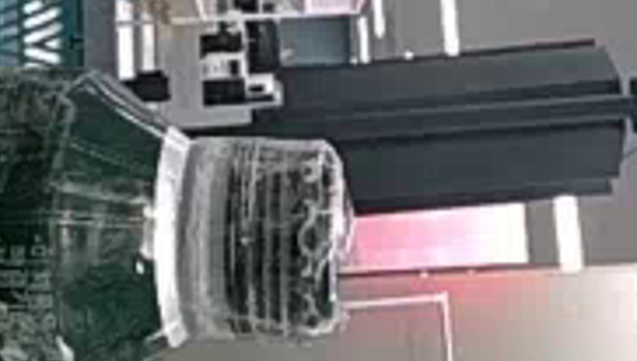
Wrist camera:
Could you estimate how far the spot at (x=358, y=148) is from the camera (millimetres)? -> 1623 mm
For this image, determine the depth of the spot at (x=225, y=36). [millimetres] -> 8959 mm
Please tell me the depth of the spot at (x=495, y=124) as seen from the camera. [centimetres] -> 160.7 cm
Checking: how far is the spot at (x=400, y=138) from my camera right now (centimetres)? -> 161.8 cm
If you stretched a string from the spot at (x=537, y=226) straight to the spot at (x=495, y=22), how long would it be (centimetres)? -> 176.1 cm
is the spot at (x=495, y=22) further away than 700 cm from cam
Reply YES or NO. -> NO
